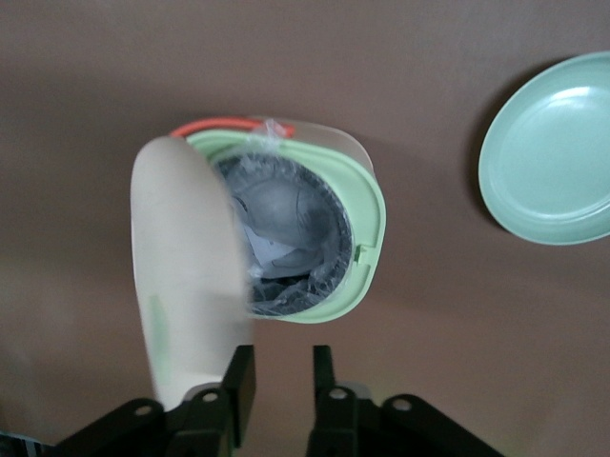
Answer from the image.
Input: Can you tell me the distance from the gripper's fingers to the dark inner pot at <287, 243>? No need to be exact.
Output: 0.15m
